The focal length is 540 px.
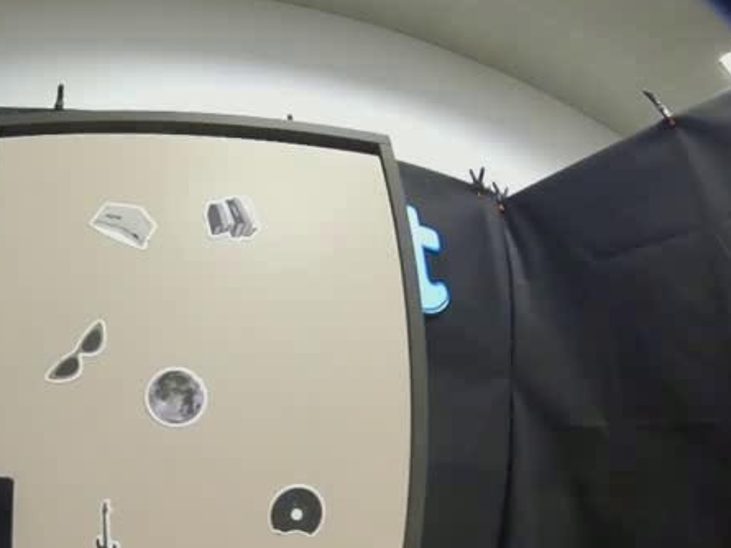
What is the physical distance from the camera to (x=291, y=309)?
406 millimetres

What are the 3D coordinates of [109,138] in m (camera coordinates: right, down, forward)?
(-0.193, -0.137, 0.400)

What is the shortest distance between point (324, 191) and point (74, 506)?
0.347m

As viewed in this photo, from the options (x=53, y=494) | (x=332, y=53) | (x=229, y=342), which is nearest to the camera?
(x=53, y=494)

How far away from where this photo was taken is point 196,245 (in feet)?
1.289

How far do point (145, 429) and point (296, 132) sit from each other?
315 mm

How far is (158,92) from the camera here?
1273 mm

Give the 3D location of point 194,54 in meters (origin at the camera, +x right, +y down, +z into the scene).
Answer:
(-0.392, -0.738, 1.391)

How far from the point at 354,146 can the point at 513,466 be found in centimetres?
89.8

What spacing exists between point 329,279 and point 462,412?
3.033 ft

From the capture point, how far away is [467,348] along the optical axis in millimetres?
1267

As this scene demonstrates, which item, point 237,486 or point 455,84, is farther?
point 455,84

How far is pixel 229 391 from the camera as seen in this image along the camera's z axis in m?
0.361

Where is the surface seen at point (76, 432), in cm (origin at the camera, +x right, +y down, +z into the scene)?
(-18.9, 11.9, 30.3)

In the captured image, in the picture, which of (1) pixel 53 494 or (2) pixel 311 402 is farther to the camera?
(2) pixel 311 402

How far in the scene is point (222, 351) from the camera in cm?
37.0

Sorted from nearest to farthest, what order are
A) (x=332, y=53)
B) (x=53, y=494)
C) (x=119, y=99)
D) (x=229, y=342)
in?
1. (x=53, y=494)
2. (x=229, y=342)
3. (x=119, y=99)
4. (x=332, y=53)

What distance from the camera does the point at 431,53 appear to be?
1.950 m

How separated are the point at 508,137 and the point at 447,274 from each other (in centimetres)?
93.3

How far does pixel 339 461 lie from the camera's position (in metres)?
0.378

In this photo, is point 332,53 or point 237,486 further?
point 332,53

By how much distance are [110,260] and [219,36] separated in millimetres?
1390

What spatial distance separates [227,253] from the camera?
40.1 cm
